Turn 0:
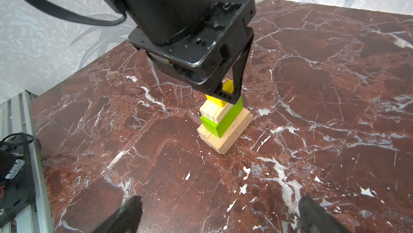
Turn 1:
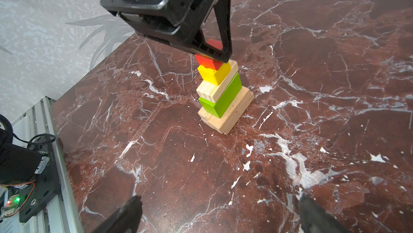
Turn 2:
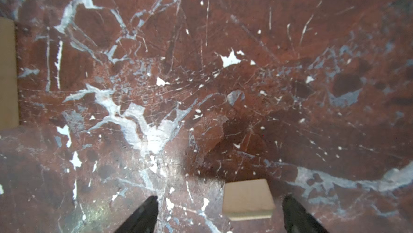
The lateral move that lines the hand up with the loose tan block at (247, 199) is 1.9 cm right.
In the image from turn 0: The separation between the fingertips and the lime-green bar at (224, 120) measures 13.2 cm.
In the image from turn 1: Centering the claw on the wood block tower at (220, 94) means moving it 0.5 cm right and 1.6 cm up.
